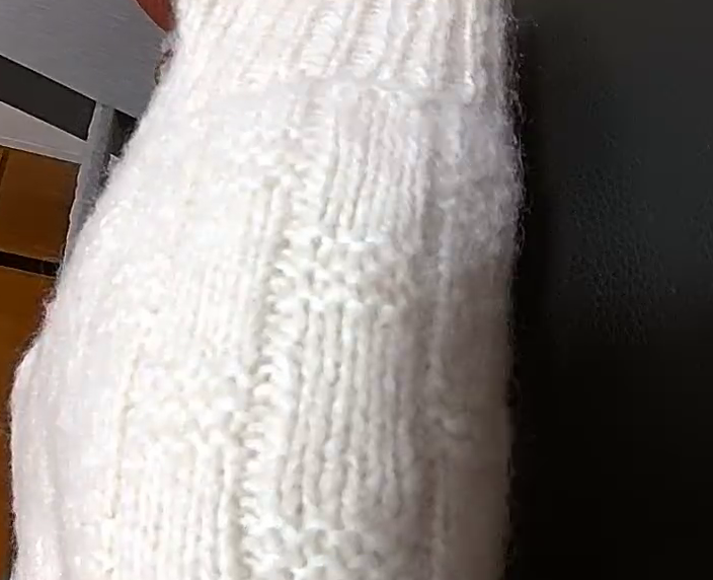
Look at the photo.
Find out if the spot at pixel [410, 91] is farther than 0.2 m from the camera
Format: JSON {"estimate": false}
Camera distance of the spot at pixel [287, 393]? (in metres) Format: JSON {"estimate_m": 0.074}
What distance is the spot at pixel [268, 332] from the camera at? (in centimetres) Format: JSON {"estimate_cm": 7.7}
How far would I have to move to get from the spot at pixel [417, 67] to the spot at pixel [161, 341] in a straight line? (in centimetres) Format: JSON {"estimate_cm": 5.9}
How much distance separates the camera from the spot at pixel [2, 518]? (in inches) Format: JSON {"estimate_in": 39.9}
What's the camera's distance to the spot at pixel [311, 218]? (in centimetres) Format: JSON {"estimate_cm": 8.3}
